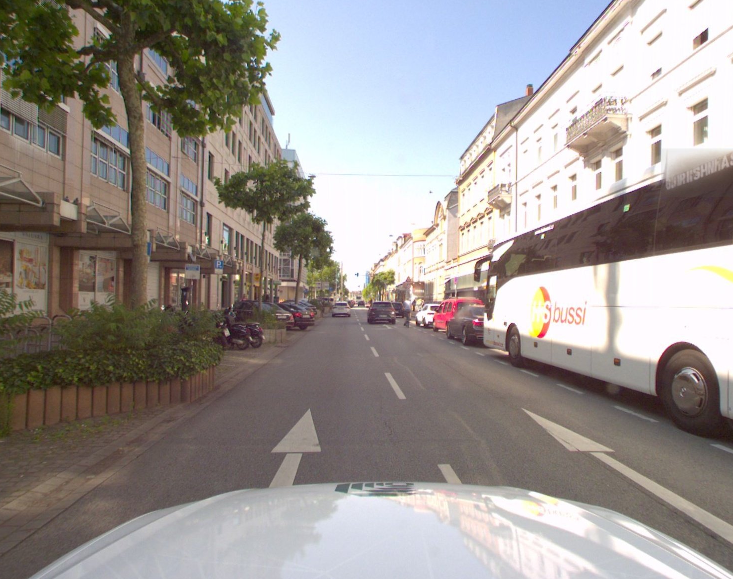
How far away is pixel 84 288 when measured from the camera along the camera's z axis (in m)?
21.6

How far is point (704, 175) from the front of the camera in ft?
19.6

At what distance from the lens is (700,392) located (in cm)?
567

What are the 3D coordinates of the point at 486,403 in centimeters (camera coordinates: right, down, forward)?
(179, 168, 713)

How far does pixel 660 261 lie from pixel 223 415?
20.6 feet

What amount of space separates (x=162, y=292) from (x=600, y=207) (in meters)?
27.1

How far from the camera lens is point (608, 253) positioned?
7.83 m

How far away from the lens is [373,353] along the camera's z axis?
567 inches

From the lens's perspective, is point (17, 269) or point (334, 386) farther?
point (17, 269)

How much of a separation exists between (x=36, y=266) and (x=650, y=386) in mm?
20015

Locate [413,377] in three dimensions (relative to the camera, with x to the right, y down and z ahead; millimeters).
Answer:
(970, 1766, 9718)

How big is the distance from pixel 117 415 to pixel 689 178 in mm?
8074

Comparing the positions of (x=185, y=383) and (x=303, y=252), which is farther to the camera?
(x=303, y=252)

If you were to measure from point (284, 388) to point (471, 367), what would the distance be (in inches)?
182

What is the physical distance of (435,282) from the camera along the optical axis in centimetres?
6740

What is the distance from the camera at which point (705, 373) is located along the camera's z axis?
5614 mm

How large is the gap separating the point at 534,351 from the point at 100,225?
1459 centimetres

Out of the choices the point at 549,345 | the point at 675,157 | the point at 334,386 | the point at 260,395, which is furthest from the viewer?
the point at 549,345

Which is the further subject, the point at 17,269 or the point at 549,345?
the point at 17,269

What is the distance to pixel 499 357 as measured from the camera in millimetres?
13795

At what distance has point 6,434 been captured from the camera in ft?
17.8

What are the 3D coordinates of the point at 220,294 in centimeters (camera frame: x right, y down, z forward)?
(-1289, 43, 4255)

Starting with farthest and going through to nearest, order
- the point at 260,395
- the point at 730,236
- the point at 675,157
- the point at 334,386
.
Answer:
the point at 334,386 → the point at 260,395 → the point at 675,157 → the point at 730,236
